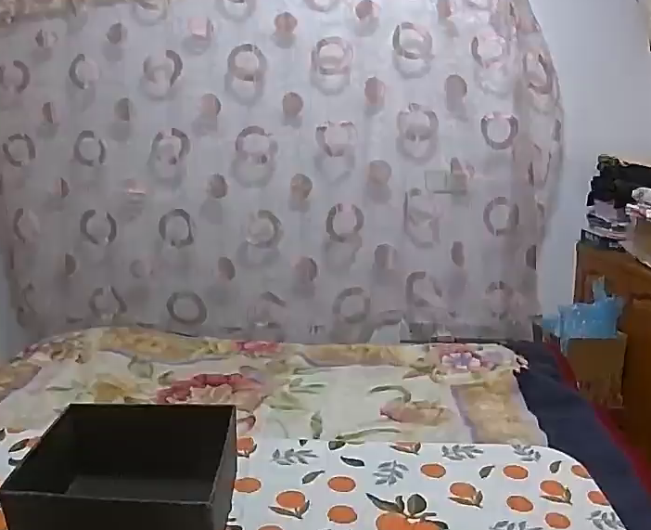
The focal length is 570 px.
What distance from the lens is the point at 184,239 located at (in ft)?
7.230

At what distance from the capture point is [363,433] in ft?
3.535

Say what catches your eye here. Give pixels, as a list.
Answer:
- black box (126, 489)

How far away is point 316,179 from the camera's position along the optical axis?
2.186 m

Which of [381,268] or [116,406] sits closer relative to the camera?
[116,406]

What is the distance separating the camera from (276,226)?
2.211m

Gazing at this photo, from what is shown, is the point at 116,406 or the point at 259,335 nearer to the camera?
the point at 116,406

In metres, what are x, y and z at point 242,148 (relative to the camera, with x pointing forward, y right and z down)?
(2.163, -0.299, -0.450)

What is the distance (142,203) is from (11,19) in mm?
1023

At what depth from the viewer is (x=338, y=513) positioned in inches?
14.13

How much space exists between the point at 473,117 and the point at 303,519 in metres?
2.026

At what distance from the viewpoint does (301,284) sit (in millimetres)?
2248

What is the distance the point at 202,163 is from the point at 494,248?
116.8cm

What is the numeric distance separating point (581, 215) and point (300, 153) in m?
1.171

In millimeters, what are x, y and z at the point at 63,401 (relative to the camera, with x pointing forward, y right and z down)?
(1107, -559, 283)

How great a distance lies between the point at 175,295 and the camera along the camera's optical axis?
2240 millimetres

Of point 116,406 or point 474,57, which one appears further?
point 474,57

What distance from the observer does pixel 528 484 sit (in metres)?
0.399
